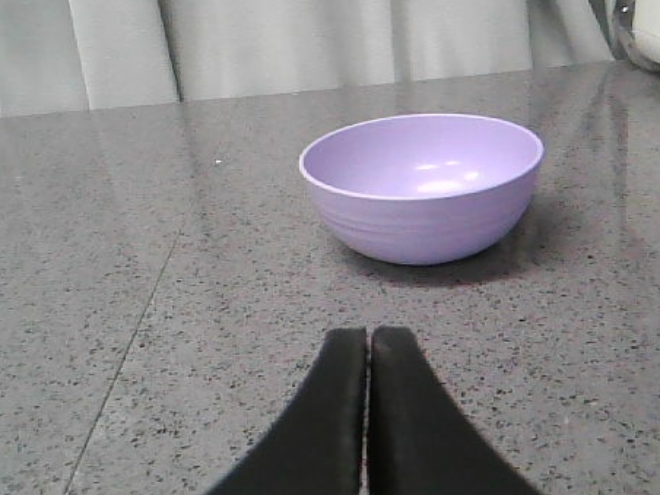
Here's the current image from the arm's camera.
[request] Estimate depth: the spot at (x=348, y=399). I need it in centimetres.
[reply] 9.4
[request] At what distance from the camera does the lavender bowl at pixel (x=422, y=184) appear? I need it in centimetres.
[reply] 44.9
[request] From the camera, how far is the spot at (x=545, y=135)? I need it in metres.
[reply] 0.570
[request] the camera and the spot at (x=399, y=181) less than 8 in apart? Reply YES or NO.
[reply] NO
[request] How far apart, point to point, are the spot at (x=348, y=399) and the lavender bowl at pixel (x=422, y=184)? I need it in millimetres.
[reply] 363
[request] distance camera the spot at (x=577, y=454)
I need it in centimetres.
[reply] 26.3
